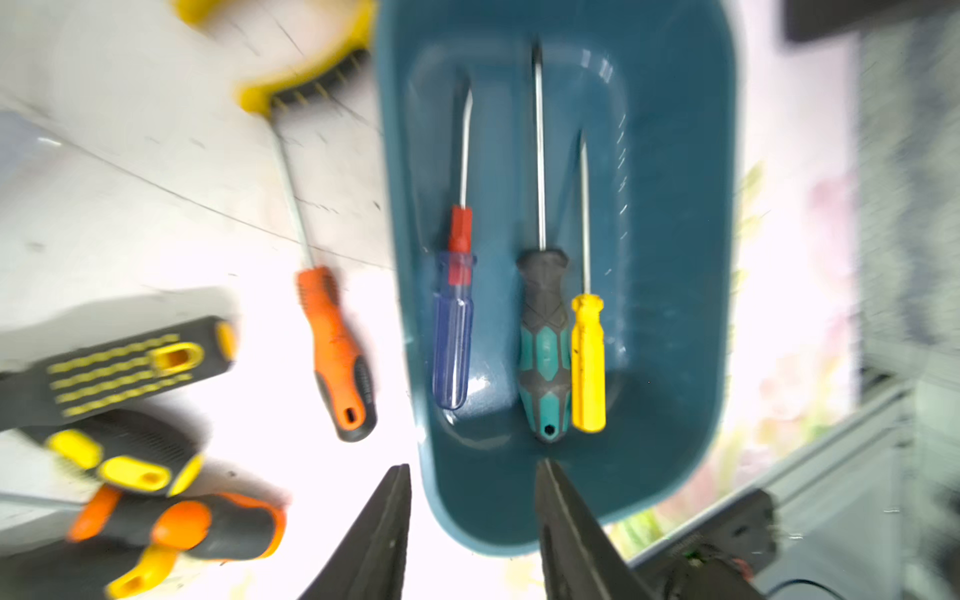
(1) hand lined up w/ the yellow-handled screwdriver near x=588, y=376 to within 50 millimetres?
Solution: No.
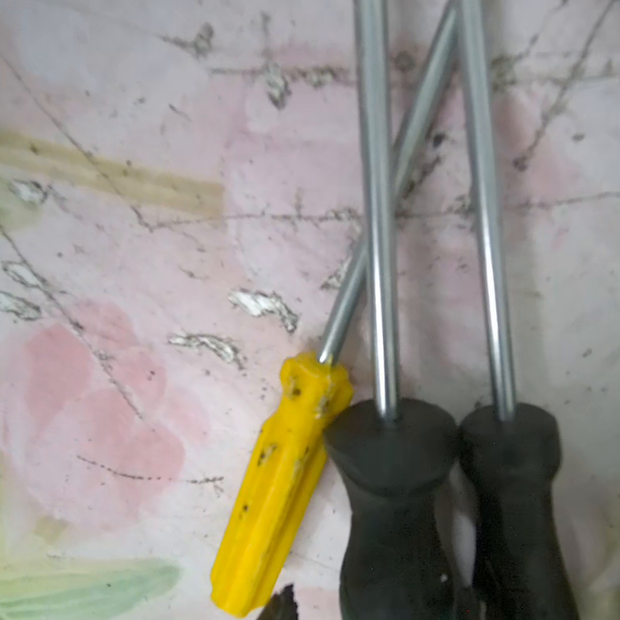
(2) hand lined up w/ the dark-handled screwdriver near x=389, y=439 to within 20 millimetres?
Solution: No.
